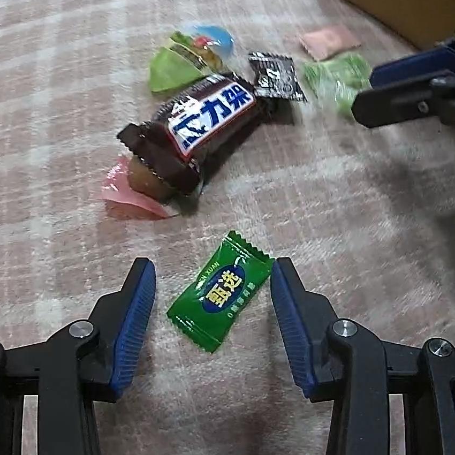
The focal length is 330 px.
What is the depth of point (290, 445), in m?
0.10
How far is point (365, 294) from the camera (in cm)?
13.3
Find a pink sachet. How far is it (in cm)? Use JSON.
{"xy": [116, 189], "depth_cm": 14.3}
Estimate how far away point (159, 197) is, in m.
0.14
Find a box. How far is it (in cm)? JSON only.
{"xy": [423, 7], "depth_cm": 17.9}
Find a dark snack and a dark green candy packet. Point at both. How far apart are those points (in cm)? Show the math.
Dark snack: pixel (194, 123), depth ≈ 13.5 cm
Dark green candy packet: pixel (206, 310), depth ≈ 12.3 cm
Offset across the image ≈ 7.5 cm
Depth offset = 13.5 - 12.3 = 1.2 cm
Total distance = sqrt(offset across the image^2 + depth offset^2) = sqrt(7.5^2 + 1.2^2) = 7.6 cm
